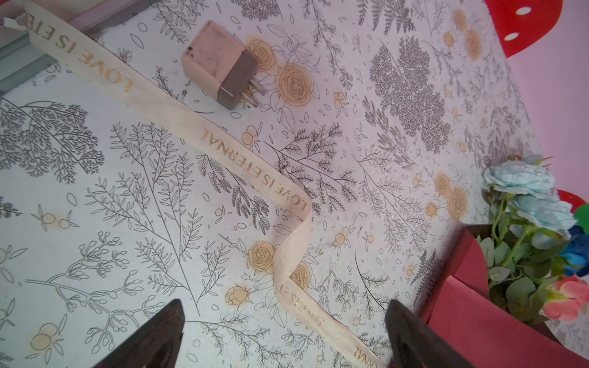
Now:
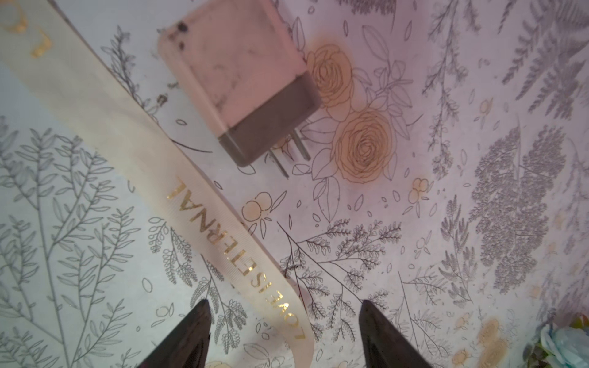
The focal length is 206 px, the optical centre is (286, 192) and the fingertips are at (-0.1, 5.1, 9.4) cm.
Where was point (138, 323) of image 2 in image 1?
[207, 222]
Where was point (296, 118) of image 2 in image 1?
[249, 69]
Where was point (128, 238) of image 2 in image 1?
[189, 170]
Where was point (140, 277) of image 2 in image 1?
[200, 193]
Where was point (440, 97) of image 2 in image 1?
[326, 44]
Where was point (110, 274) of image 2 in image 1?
[185, 194]
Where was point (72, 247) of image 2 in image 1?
[163, 182]
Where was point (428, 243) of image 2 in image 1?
[362, 130]
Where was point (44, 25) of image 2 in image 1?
[128, 75]
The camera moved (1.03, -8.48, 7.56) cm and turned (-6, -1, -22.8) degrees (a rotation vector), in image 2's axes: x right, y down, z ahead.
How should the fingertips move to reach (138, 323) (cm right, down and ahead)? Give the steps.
Same point in image 1: (207, 222)
Lens distortion: small
Without the rotation = (207, 222) rotated by (6, 1, 22.8) degrees = (210, 169)
Disparity in y = 169 - 323 = -154 px
Pixels from centre = 169 - 192 = -23 px
Depth = (focal length · move down - pixels from centre · move ahead) / disparity = (206 · (-8.48) - (-23) · 7.56) / (-154) = (-1746.88 - (-173.88)) / (-154) = -1573 / (-154) = 10.2 cm
Right of the camera ≈ -7.3 cm
Down from the camera ≈ 6.0 cm
Offset = (right, down, depth) - fingertips = (-7.3, 6.0, 10.2) - (-0.1, 5.1, 9.4) = (-7.2, 0.9, 0.8) cm
Is that point where the fingertips would close? no
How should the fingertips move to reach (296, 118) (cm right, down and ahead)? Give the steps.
Same point in image 1: (249, 69)
Lens distortion: small, but non-square pixels can throw off triangulation
Depth by eye ≈ 7.7 cm
Right of the camera ≈ 0.4 cm
Down from the camera ≈ -2.6 cm
Offset = (right, down, depth) - fingertips = (0.4, -2.6, 7.7) - (-0.1, 5.1, 9.4) = (0.5, -7.7, -1.7) cm
Is that point where the fingertips would close? no
